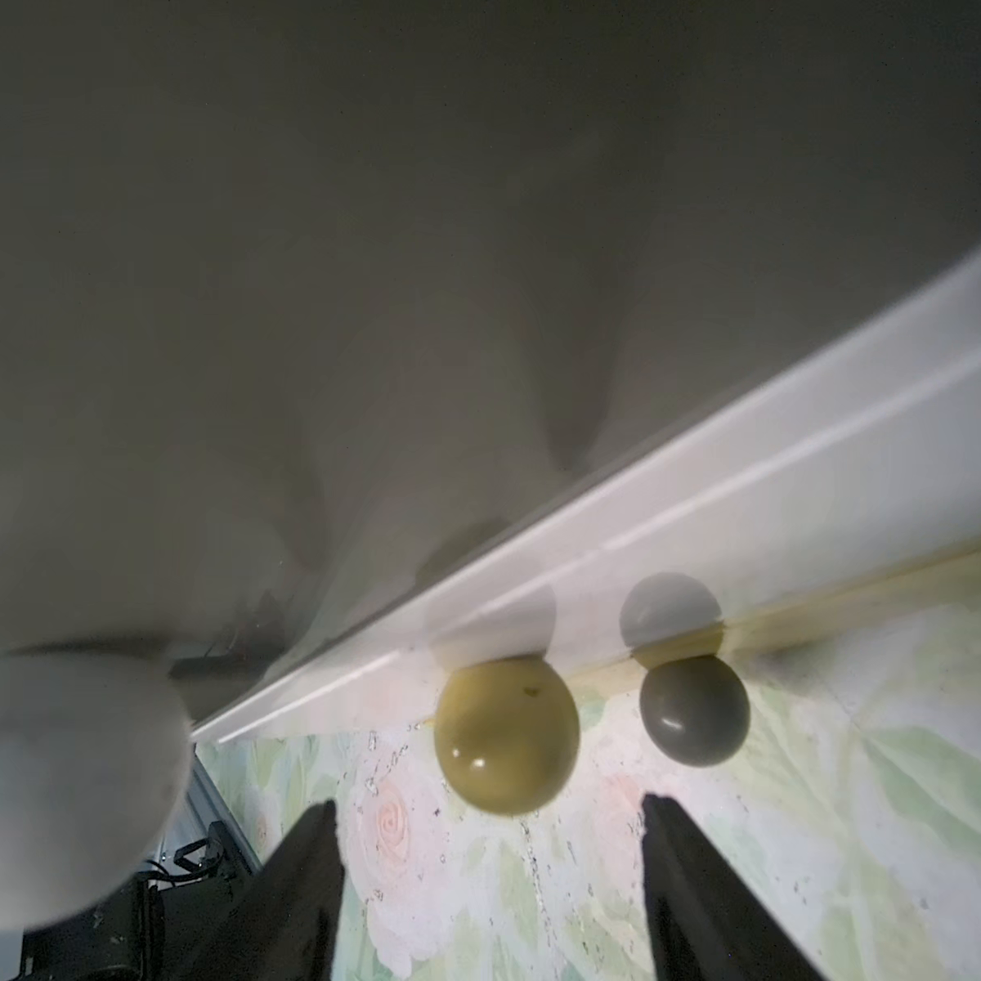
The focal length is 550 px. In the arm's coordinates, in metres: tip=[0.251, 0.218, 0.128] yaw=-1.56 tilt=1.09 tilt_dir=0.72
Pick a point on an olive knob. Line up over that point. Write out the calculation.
Olive knob: at (504, 734)
Going straight down, the gripper lands at: (549, 809)
Error right in the picture ≈ -0.003 m
Error up in the picture ≈ 0.012 m
Picture right, in the arm's axes = (cos(yaw), sin(yaw)) = (cos(-1.56), sin(-1.56)) = (0.011, -1.000)
Picture up, in the arm's axes = (-sin(yaw), cos(yaw)) = (1.000, 0.011)
Move = error right · picture right + error up · picture up = -0.003 · (0.011, -1.000) + 0.012 · (1.000, 0.011) = (0.012, 0.003) m
Target = tip + move = (0.251, 0.218) + (0.012, 0.003) = (0.263, 0.221) m
Distance to move = √(0.012² + 0.003²) = 0.012 m
Lined up already (within 0.02 m)? 0.012 < 0.02, so yes
